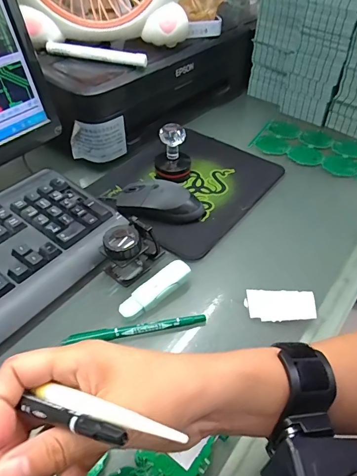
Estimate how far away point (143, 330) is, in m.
0.362
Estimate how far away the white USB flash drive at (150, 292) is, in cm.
39.8
